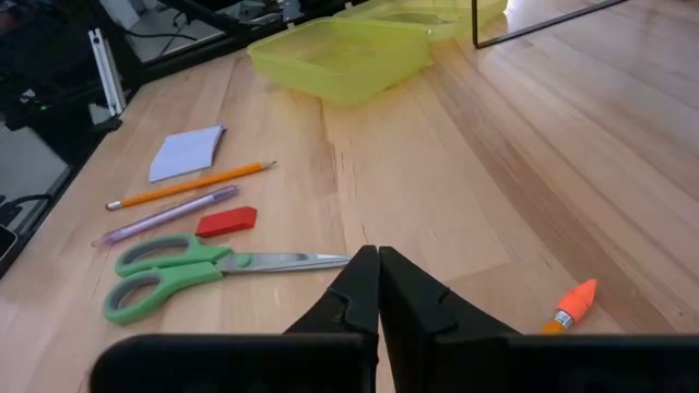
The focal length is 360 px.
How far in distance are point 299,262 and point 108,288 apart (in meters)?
0.167

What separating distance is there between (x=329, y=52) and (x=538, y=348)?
1.631 ft

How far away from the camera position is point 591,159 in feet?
0.820

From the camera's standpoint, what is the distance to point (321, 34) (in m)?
0.504

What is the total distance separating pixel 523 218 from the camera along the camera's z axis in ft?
0.755

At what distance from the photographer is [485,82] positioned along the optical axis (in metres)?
0.343

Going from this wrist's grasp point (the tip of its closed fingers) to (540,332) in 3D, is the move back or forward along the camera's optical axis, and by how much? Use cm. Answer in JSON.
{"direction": "forward", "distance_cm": 7.0}

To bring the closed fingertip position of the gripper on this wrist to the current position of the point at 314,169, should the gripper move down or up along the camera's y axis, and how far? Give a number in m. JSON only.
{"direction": "up", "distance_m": 0.043}

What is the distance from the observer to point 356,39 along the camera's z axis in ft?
1.518

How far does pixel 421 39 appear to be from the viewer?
0.375m

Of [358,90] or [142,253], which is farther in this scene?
[358,90]

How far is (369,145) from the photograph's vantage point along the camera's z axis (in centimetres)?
31.6

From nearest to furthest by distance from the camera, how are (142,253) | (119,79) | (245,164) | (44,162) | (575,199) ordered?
(575,199) → (142,253) → (245,164) → (44,162) → (119,79)

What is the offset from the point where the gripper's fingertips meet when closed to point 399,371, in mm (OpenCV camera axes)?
(0, 22, -27)

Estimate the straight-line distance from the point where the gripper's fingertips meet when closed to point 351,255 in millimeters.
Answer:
128

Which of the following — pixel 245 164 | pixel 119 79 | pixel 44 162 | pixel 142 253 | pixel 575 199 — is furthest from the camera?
pixel 119 79

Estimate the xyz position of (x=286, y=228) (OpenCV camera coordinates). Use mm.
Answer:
(-51, 24, 267)

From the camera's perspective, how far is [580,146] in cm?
26.0

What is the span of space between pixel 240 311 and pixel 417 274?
0.174 metres

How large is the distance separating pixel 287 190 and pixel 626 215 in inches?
9.48

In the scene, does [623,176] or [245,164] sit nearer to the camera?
[623,176]

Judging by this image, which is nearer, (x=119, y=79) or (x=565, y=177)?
(x=565, y=177)

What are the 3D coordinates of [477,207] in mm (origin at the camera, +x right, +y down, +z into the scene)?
(86, 7, 244)

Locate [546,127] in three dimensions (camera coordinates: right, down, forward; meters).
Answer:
(0.155, -0.057, 0.282)

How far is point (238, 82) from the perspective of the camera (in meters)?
0.523

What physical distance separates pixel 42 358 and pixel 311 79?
0.321 meters

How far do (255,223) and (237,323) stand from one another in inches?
3.53
